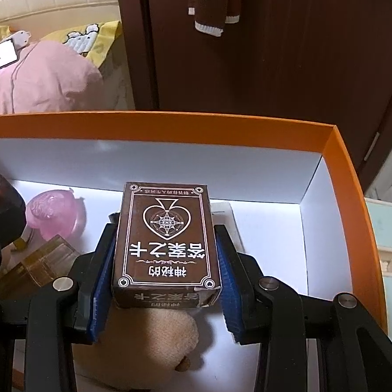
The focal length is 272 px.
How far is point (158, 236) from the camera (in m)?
0.105
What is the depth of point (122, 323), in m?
0.095
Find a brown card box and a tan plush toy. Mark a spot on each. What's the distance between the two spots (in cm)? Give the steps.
Brown card box: pixel (167, 248), depth ≈ 10.1 cm
Tan plush toy: pixel (147, 349), depth ≈ 8.6 cm
Difference in the image plane ≈ 3.9 cm
Depth difference = 10.1 − 8.6 = 1.5 cm
Distance = √(difference in the image plane² + depth difference²) = √(3.9² + 1.5²) = 4.2 cm
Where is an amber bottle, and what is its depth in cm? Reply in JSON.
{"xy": [37, 263], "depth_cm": 13.1}
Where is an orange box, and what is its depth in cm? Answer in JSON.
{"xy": [354, 204], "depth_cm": 8.9}
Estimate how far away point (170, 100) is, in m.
0.773
